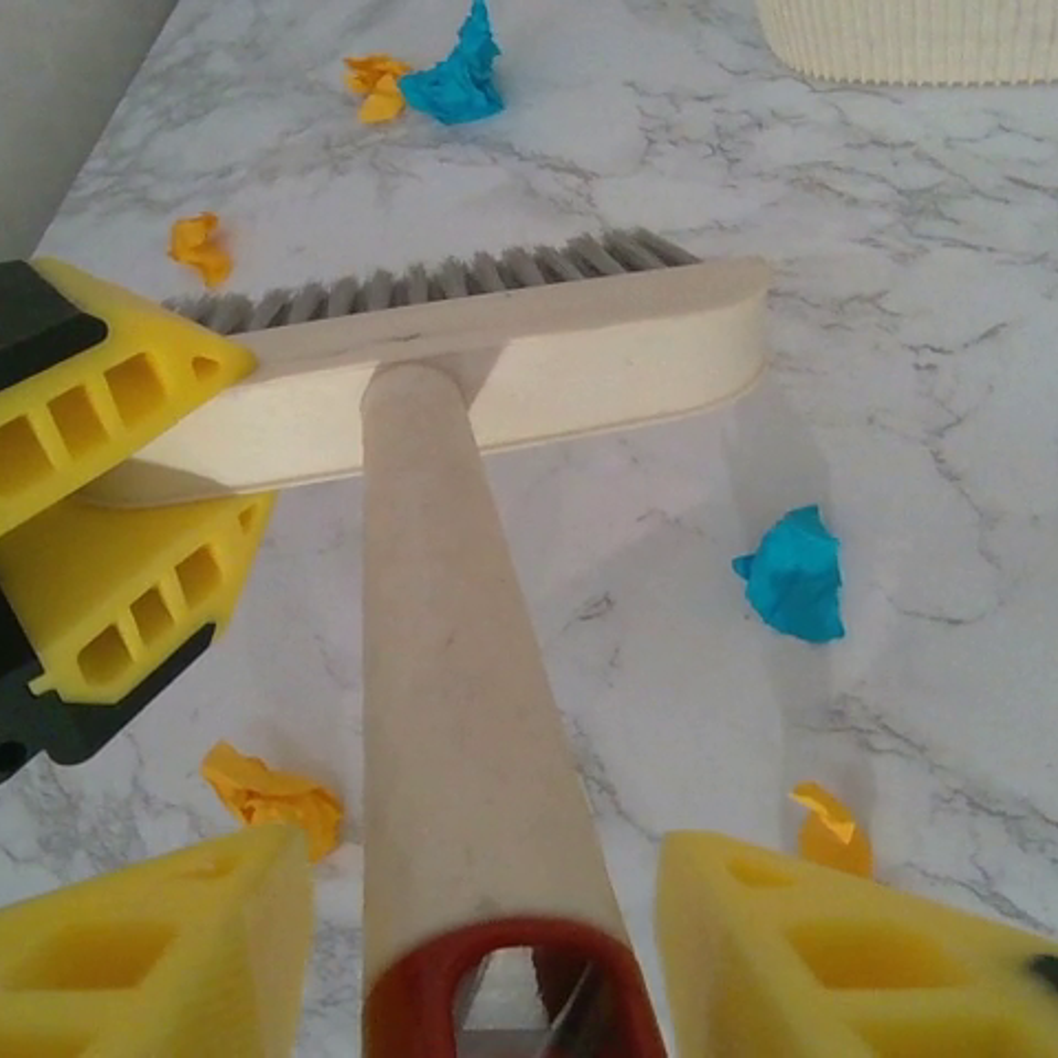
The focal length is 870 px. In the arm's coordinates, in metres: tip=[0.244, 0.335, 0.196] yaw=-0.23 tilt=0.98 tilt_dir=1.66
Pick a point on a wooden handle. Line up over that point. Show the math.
Wooden handle: at (448, 662)
Spot straight below the gripper: (485, 871)
Error right in the image: about 0.002 m
Error up in the image: about 0.020 m
Image right, in the arm's axes = (cos(yaw), sin(yaw)) = (cos(-0.23), sin(-0.23)) = (0.974, -0.228)
Image up, in the arm's axes = (-sin(yaw), cos(yaw)) = (0.228, 0.974)
Move = error right * image right + error up * image up = 0.002 * (0.974, -0.228) + 0.020 * (0.228, 0.974) = (0.007, 0.019) m
New position = tip + move = (0.244, 0.335) + (0.007, 0.019) = (0.251, 0.354) m
Distance to move = sqrt(0.007^2 + 0.019^2) = 0.02025 m
Lined up already (within 0.02 m)? 0.02025 >= 0.02, so no
